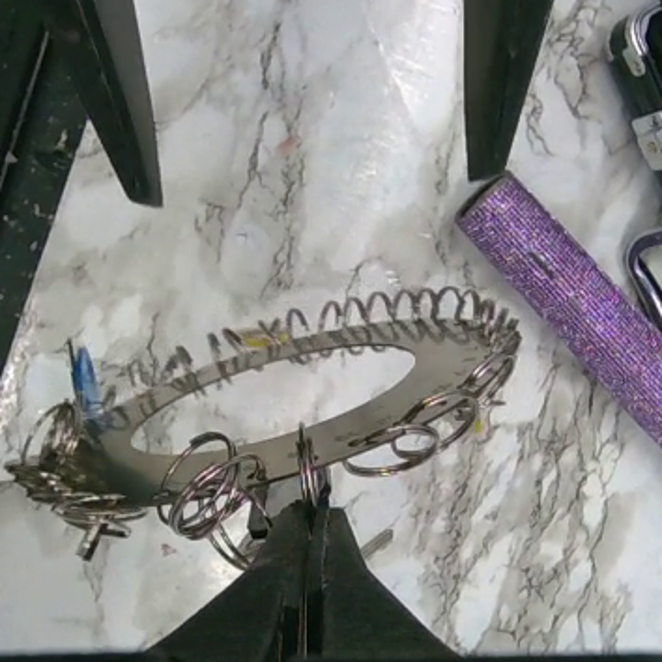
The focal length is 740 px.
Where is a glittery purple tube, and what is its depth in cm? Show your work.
Position in the image: (509, 225)
Edge pixels: (570, 347), (624, 298)
Apparent span = √((624 - 570)² + (347 - 298)²) = 73 px
Physical span ≈ 3.6 cm
Depth = focal length · physical span / apparent span = 740 · 3.6 / 73 = 36.5 cm
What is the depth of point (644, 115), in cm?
36.4
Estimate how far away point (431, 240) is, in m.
0.383
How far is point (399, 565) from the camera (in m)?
0.424
